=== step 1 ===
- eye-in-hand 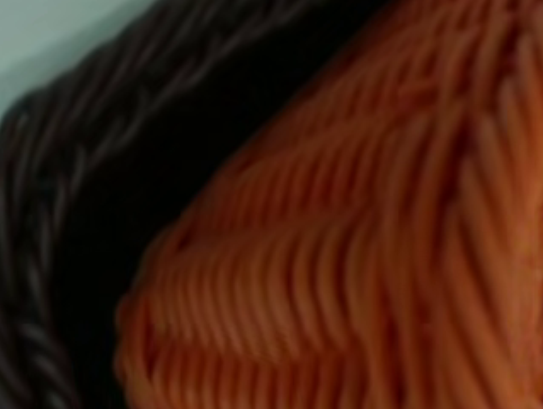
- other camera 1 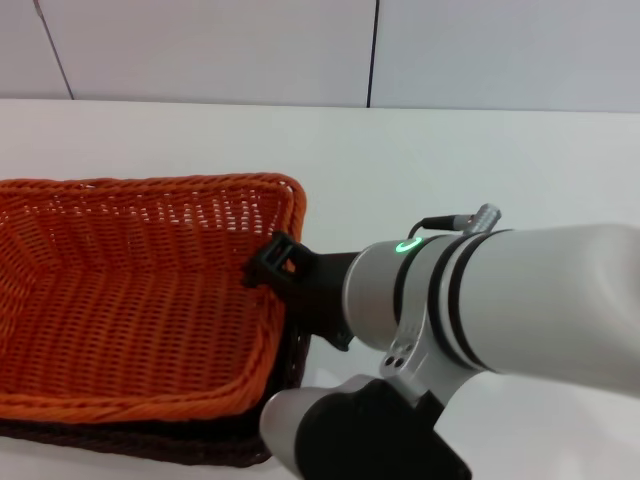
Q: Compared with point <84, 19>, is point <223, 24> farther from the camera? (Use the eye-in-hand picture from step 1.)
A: No.
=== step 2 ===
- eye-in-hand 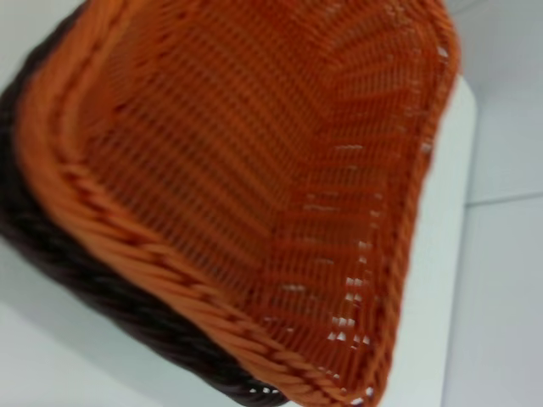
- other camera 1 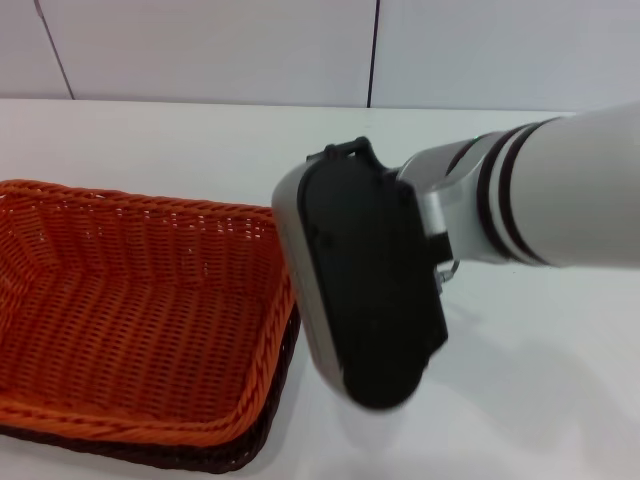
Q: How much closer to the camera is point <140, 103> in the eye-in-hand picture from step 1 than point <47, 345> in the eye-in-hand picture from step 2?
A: 0.089 m.
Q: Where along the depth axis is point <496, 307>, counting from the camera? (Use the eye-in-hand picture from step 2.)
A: 0.580 m.
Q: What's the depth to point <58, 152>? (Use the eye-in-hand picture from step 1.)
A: 0.178 m.
